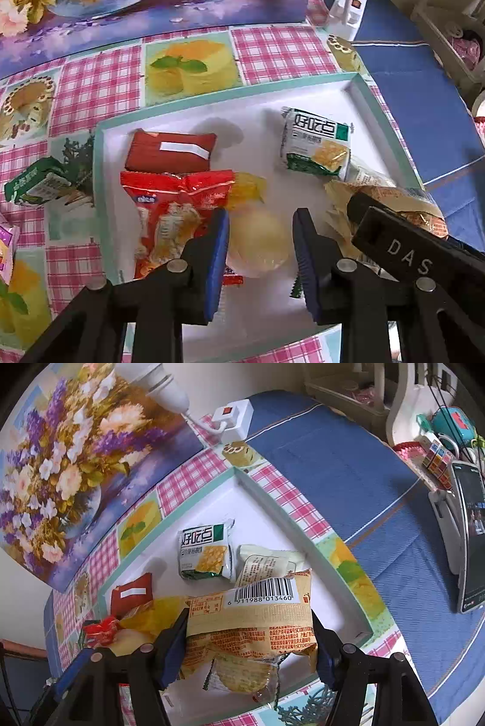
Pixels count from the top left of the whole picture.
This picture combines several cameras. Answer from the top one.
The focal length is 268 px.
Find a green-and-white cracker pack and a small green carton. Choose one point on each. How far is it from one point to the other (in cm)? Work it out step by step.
Green-and-white cracker pack: pixel (317, 144), depth ≈ 24.1 cm
Small green carton: pixel (38, 186), depth ≈ 18.3 cm
Gap in the image plane ≈ 26.0 cm
Depth gap = 24.1 − 18.3 = 5.8 cm
Distance = √(gap in the image plane² + depth gap²) = √(26.0² + 5.8²) = 26.6 cm
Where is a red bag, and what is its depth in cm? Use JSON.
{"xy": [172, 213], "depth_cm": 13.7}
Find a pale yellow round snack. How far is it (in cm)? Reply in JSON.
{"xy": [257, 242], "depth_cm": 11.3}
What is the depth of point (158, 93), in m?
0.283
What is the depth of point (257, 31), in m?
0.344
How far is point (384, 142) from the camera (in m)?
0.271
